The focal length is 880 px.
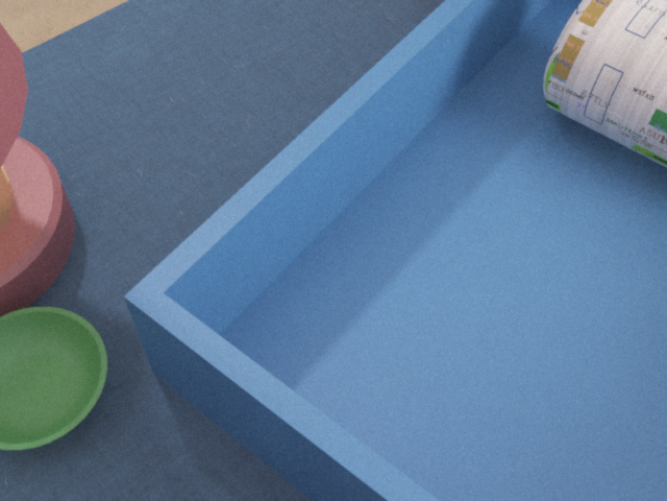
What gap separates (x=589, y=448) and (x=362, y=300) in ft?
0.44

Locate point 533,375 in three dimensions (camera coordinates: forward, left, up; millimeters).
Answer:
(445, -100, -62)

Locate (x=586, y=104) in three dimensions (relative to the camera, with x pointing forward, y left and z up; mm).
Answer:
(497, -140, 81)

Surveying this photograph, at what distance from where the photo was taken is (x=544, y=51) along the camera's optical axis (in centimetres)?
57.6

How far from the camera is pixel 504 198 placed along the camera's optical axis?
0.51 meters

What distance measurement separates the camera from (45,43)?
0.59 meters

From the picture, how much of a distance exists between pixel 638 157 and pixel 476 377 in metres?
0.18

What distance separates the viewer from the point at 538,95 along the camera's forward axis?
554 mm

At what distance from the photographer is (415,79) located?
49.1 cm

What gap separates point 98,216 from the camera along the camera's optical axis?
0.51 m

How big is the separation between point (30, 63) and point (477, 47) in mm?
292

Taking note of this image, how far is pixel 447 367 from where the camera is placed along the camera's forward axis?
448mm

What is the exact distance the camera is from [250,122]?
548mm

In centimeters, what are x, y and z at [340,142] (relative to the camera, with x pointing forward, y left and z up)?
(45.5, -0.3, 5.6)

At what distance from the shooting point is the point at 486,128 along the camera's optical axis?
53.9 centimetres

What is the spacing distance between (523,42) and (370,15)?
104 millimetres

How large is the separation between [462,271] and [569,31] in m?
0.14
